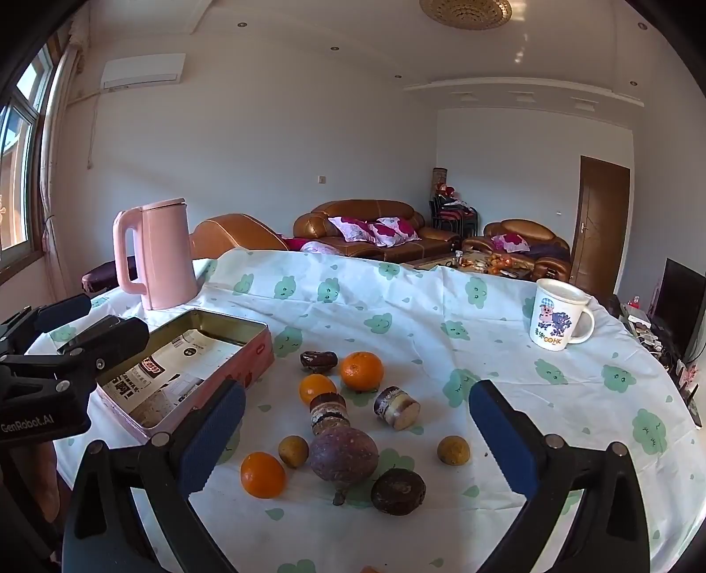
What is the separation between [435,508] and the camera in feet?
0.468

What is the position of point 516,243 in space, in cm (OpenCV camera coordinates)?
(211.8, -59.2, 305.1)

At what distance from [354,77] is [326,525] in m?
4.023

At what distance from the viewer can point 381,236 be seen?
288.1cm

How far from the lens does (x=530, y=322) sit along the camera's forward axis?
0.420 metres

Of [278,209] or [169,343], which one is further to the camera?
[278,209]

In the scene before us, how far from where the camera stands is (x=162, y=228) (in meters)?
0.423

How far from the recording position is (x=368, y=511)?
145 mm

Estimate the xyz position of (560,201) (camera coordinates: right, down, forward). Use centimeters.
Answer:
(313.3, -135.8, 309.0)

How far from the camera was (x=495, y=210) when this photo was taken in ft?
12.794

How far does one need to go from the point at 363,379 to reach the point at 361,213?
3063mm

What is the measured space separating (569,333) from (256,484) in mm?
461

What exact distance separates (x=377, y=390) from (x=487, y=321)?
0.274 metres

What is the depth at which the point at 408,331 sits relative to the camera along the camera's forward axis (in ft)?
1.315

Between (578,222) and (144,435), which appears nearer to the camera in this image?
(144,435)

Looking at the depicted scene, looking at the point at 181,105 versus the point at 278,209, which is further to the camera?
the point at 278,209

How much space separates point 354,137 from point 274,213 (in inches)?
60.00

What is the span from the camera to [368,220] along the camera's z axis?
319.3cm

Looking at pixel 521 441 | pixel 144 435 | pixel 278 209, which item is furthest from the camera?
pixel 278 209

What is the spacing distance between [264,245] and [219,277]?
33.78 inches

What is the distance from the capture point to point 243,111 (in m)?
2.132

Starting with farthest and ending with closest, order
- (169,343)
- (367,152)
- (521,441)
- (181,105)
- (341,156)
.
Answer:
(367,152)
(341,156)
(181,105)
(169,343)
(521,441)

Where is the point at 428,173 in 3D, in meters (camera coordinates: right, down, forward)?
(1.319, -2.014, 4.389)
